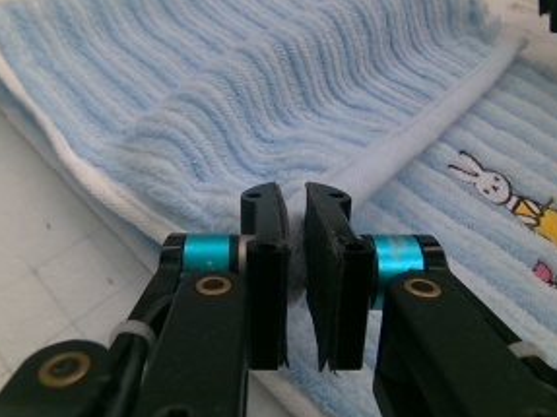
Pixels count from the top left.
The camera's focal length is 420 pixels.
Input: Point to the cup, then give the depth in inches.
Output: I don't see the cup anywhere in the frame.
Input: distance camera the towel near 228,92
(Unit: inches)
Output: 6.7 inches
